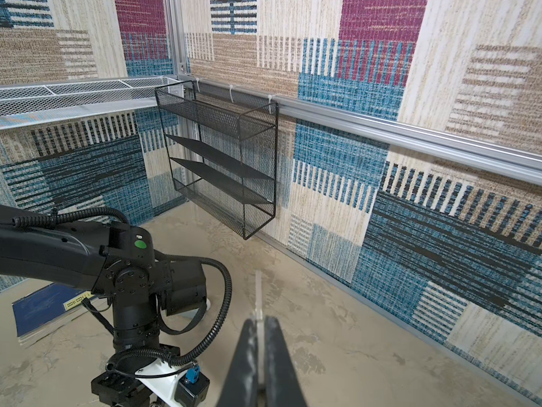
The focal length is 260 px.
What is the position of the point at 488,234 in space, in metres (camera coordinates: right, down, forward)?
(0.366, 0.048, 0.451)

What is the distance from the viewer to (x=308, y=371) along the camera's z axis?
0.486 metres

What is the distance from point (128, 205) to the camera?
81.3cm

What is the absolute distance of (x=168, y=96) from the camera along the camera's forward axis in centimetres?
60.9

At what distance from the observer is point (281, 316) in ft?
1.878

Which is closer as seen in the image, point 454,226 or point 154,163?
point 454,226

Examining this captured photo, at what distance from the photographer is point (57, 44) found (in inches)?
21.19

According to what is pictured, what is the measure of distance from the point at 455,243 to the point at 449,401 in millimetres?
252

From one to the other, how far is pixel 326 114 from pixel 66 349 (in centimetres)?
65.2

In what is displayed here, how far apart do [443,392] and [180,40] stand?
0.983m

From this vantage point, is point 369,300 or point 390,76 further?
point 369,300

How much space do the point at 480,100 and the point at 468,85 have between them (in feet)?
0.087

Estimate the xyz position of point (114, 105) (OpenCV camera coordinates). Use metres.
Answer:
(-0.383, -0.225, 0.597)

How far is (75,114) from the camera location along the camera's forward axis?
546 millimetres

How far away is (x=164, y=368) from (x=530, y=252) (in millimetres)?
570

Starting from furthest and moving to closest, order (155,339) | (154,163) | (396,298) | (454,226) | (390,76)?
(154,163) → (396,298) → (454,226) → (390,76) → (155,339)

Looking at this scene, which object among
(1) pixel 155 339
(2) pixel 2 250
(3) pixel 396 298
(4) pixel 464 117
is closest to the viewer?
(2) pixel 2 250

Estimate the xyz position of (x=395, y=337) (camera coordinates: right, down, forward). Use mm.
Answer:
(257, 257, 554)

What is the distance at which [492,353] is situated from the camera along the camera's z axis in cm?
51.6

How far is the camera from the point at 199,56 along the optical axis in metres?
0.715

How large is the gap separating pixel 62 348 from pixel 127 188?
43.5cm

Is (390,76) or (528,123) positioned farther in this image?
(390,76)

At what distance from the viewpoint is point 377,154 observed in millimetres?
515
